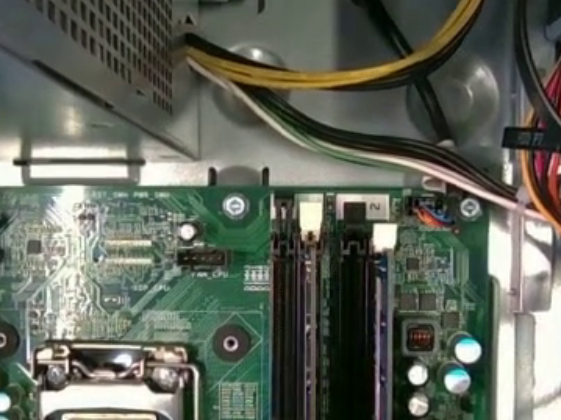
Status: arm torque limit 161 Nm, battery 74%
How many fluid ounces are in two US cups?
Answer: 16 fluid ounces
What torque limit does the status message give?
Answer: The torque limit is 161 Nm.
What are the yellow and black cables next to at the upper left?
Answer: A grey metal box with holes.
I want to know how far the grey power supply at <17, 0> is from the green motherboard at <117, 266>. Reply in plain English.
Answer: Around 5.0 in.
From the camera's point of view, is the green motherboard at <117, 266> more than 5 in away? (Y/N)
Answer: Y.
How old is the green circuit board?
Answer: Can't tell from the photo.
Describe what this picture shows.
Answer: It shows the inside of a computer case, with a green motherboard, a perforated metal box and bundles of coloured cables.
